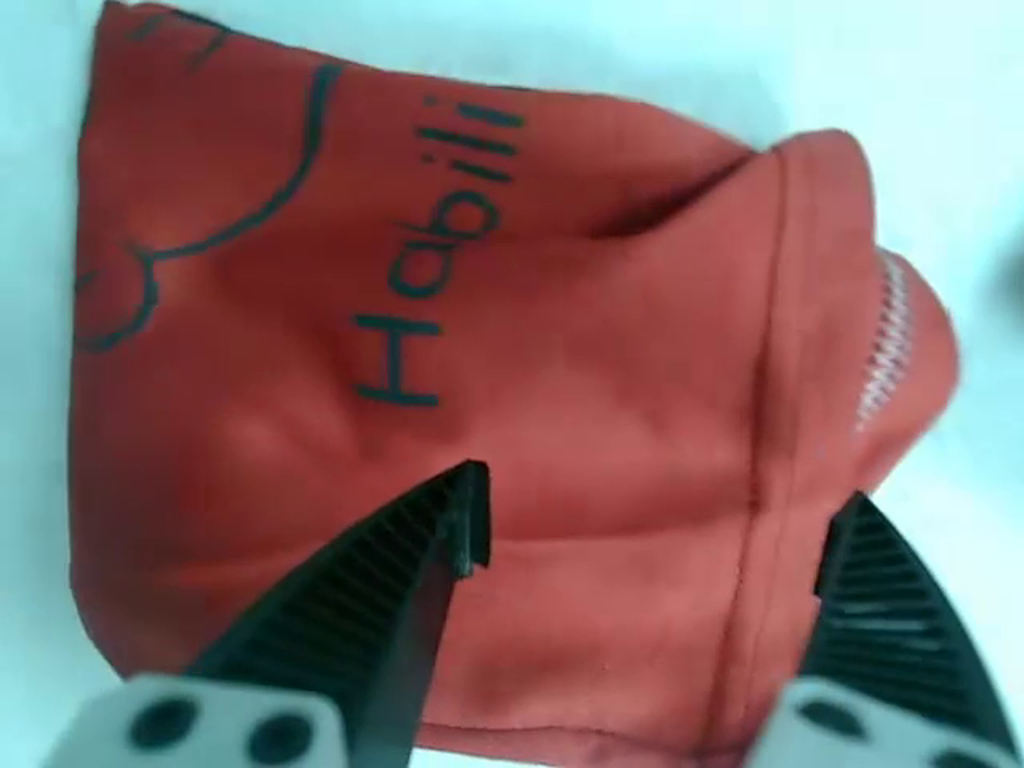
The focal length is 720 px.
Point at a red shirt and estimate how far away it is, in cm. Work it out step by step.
Position in the image: (560, 320)
Opposite edges: (76, 335), (878, 485)
Apparent size = √((878 − 76)² + (485 − 335)²) = 816 px
True size ≈ 18.4 cm
Depth = focal length × true size / apparent size = 720 × 18.4 / 816 = 16.2 cm
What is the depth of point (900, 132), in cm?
15.0
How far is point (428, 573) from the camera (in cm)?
10.4
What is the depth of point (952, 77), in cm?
14.6
